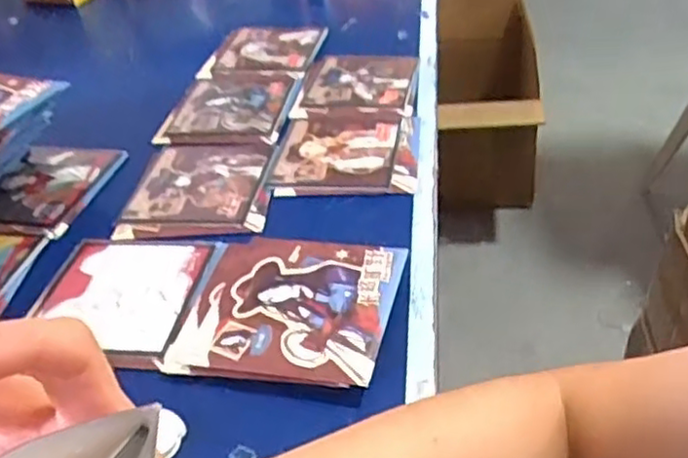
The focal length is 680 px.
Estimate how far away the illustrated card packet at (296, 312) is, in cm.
44.9
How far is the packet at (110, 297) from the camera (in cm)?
47.6
